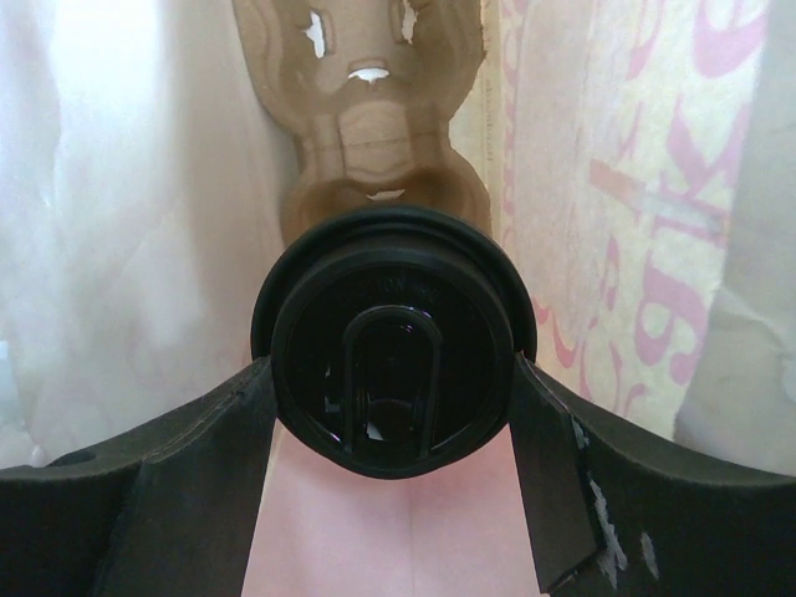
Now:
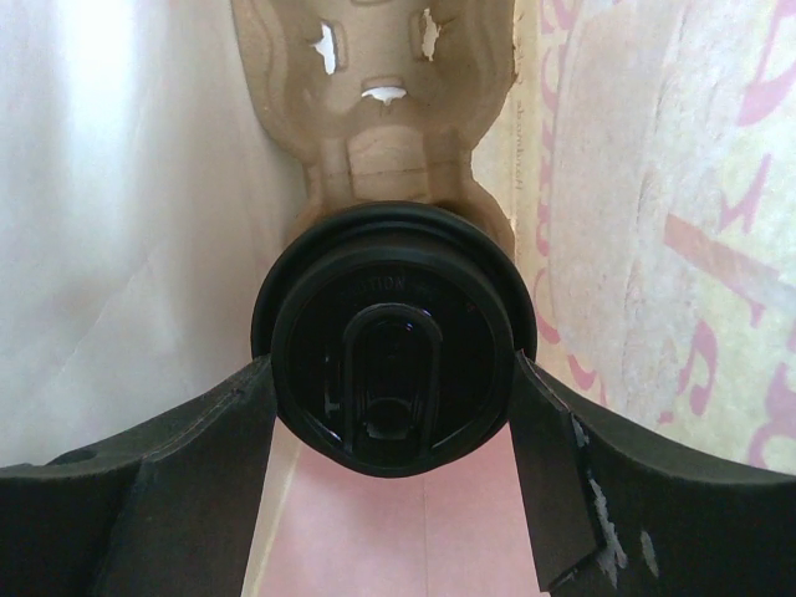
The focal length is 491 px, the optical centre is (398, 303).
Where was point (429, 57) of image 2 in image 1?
[409, 40]
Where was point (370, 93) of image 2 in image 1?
[356, 75]
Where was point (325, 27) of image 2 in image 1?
[314, 15]
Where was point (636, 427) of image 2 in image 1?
on the gripper
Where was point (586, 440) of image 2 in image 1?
on the gripper
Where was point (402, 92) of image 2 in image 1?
[385, 73]
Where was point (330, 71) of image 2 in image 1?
[319, 55]
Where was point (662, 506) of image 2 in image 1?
on the gripper
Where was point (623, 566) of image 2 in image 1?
on the gripper
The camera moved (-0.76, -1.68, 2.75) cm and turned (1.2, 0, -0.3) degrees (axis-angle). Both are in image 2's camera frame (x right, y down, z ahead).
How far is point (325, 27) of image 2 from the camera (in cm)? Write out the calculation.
Match in image 1: (314, 15)
Lens distortion: small
Corrected for the turn = (314, 15) rotated by (-1.2, 0, 0.3) degrees = (316, 28)
Shift in x = 316 - 325 = -9 px, too small to triangulate
Depth ~ 19.4 cm
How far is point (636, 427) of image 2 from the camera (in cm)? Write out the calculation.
Match in image 1: it moves with the camera, so can't triangulate
Depth ~ 9.2 cm
